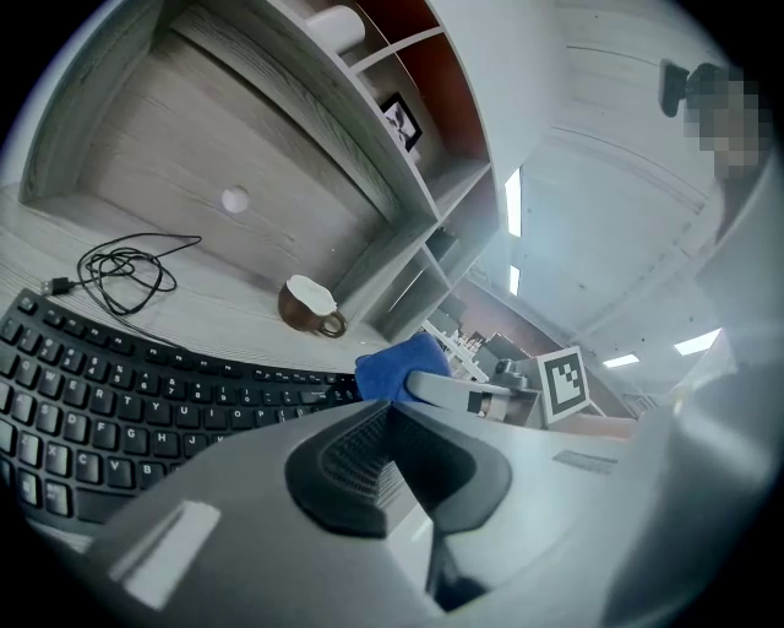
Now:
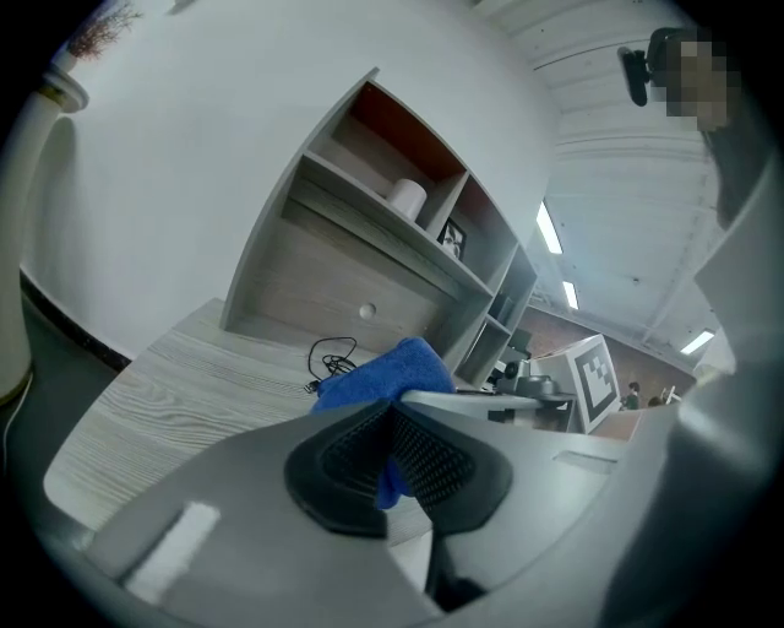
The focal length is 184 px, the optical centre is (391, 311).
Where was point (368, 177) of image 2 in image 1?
out of view
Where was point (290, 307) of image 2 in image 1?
[129, 183]
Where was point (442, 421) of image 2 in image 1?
on the gripper
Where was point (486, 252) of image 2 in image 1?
[445, 168]
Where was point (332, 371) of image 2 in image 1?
[114, 268]
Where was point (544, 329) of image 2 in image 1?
[480, 305]
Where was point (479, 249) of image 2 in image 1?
[435, 163]
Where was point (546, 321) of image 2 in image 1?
[483, 299]
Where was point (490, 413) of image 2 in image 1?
on the gripper
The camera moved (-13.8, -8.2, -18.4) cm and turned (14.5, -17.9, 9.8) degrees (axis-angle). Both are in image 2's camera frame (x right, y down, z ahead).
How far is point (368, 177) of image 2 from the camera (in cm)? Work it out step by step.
Same point in image 1: out of view, so can't triangulate
Depth by eye ≈ 40.8 cm
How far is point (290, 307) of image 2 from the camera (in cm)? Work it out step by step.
Same point in image 1: (129, 183)
Lens distortion: too large to triangulate
Depth by eye ≈ 43.4 cm
